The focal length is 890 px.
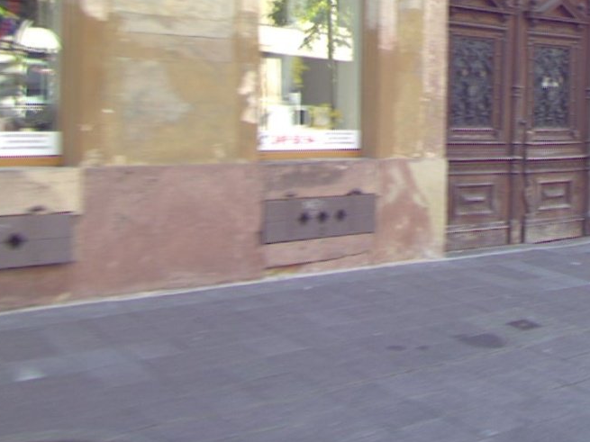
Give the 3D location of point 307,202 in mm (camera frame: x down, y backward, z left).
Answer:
(-138, -6923, -108)

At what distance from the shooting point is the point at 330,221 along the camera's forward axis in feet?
23.3

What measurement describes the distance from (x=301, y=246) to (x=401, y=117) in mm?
1379

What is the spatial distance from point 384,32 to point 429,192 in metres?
1.39

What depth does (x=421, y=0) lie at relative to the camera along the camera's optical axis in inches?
292

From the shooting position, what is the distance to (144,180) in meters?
6.23

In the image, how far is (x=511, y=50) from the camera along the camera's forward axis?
27.5 feet

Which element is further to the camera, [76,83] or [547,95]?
[547,95]

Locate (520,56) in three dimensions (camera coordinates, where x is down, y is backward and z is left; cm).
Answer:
(-153, -845, -219)

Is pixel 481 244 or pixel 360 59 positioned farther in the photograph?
pixel 481 244

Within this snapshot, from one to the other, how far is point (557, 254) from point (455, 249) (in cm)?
92

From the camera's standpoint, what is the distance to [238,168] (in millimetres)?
6625

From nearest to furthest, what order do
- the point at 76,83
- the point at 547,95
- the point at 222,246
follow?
1. the point at 76,83
2. the point at 222,246
3. the point at 547,95

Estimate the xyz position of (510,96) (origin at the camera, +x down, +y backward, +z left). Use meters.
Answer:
(-1.15, -8.47, -2.09)

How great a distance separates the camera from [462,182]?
818 cm

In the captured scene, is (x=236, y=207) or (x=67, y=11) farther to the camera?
(x=236, y=207)

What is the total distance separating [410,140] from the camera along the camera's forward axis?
7512 mm

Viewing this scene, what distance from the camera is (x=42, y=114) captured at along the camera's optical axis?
20.5 ft

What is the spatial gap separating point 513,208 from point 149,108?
13.1 ft

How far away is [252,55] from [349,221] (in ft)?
5.30

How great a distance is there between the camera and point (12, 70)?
6.57 m

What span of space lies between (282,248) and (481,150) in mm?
2436

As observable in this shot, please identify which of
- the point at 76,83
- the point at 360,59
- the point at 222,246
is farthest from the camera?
the point at 360,59
